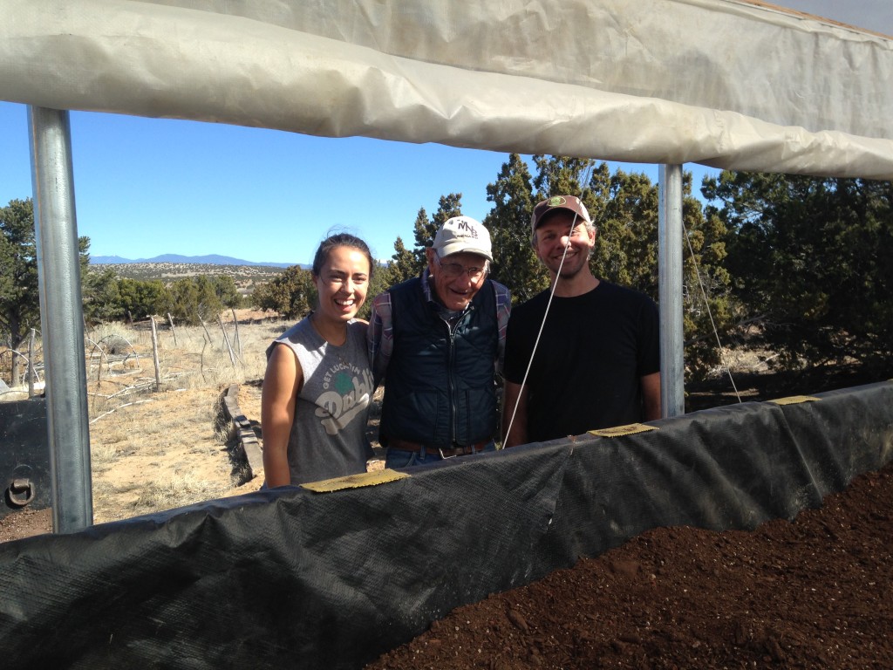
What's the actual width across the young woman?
32 centimeters
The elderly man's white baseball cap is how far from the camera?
291 centimeters
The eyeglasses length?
15 centimeters
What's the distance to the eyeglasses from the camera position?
295 centimeters
